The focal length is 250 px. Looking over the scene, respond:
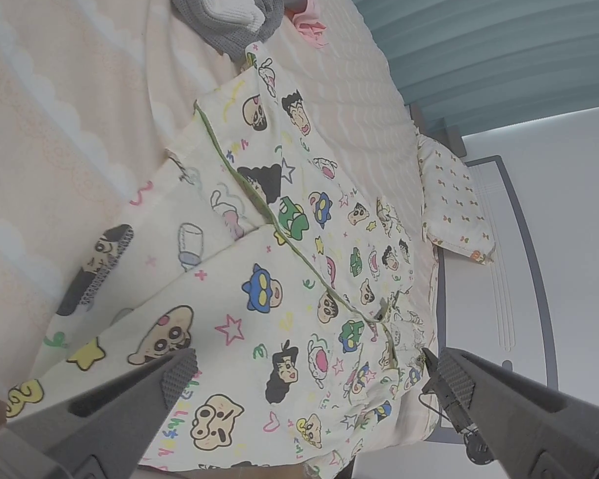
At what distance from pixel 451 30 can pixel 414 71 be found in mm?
335

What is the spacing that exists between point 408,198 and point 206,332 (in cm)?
77.3

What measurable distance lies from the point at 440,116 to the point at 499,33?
0.68 metres

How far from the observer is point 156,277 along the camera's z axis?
0.511 feet

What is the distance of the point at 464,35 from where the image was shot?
0.99 metres

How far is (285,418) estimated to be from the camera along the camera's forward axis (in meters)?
0.23

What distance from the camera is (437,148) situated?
115.1 cm

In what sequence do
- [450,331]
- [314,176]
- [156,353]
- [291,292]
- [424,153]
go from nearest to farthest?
[156,353], [291,292], [314,176], [450,331], [424,153]

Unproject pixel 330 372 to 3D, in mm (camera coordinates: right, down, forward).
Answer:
(37, 167, 297)

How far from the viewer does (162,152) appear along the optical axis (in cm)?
17.7

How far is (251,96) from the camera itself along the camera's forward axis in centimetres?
22.6

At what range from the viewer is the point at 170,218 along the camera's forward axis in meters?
0.17

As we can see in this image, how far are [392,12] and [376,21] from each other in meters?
0.10

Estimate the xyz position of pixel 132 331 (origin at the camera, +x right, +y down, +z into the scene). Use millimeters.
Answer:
(-102, 57, 136)

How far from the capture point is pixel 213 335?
17.7 centimetres

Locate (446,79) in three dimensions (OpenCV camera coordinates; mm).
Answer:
(904, -991, 1257)

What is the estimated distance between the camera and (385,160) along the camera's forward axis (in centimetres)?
64.0

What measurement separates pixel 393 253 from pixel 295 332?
34.4 cm

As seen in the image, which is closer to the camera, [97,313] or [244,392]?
[97,313]

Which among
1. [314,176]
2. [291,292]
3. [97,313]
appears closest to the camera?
[97,313]

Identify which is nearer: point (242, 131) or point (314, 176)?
point (242, 131)

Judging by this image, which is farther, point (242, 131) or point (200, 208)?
point (242, 131)

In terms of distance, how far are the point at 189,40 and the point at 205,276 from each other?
0.23 m
